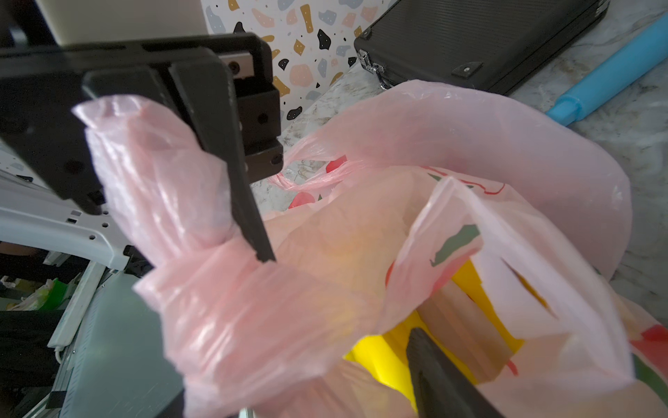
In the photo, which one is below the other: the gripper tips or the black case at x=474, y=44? The gripper tips appear below the black case at x=474, y=44 in the photo.
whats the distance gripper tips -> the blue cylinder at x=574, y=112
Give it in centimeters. It's 32.7 cm.
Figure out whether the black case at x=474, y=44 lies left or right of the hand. Confirmed: right.
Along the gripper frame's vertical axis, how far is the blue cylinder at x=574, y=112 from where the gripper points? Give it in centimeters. Move the gripper 6.2 cm up.
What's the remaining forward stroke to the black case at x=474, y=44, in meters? 0.296 m.
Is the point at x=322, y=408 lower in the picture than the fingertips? Yes.
